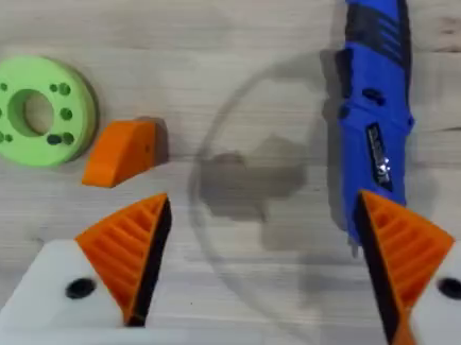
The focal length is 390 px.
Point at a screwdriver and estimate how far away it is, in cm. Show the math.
Pixel: (376, 117)
Edge pixels: (339, 120), (412, 118)
Size in the image = √((412 - 339)² + (120 - 118)²) = 73 px
Actual size ≈ 5.3 cm
Depth = focal length × actual size / size in the image = 390 × 5.3 / 73 = 28.3 cm
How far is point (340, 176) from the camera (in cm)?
32.7
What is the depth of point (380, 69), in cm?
27.3
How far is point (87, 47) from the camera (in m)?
0.32
